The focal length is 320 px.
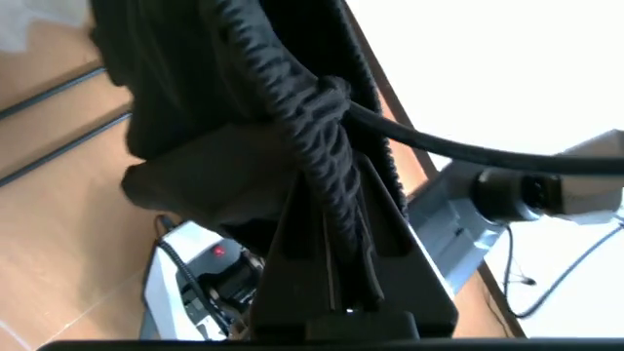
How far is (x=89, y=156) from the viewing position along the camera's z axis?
1.036 m

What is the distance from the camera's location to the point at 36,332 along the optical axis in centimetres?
95.1

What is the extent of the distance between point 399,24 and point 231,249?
3.743 feet

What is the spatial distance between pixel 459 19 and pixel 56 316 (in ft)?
5.541

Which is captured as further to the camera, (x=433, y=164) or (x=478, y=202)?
(x=433, y=164)

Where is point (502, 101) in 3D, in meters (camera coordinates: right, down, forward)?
(0.767, -0.295, 1.252)

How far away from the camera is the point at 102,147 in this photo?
1.055 meters

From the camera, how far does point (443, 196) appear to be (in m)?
0.463

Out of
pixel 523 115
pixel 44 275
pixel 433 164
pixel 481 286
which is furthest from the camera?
pixel 481 286

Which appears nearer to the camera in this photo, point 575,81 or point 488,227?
point 488,227

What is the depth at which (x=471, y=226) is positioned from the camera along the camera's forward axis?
0.472 metres

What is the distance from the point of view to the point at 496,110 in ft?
4.232

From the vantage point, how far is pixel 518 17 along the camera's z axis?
3.489 ft

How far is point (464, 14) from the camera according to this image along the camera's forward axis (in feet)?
3.758

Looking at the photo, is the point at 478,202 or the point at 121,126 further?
the point at 121,126

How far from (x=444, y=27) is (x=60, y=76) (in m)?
1.361

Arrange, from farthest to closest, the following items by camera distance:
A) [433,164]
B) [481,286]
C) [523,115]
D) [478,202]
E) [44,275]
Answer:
[481,286] → [433,164] → [523,115] → [44,275] → [478,202]

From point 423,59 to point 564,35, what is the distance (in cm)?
48.2

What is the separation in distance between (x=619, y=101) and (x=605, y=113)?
0.161 ft

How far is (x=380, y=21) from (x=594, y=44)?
76.9 cm

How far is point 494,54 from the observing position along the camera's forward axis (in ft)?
3.799

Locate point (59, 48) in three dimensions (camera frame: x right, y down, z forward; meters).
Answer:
(-0.802, -0.413, 1.015)

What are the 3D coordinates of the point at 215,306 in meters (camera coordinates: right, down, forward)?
(-0.286, 0.401, 0.975)
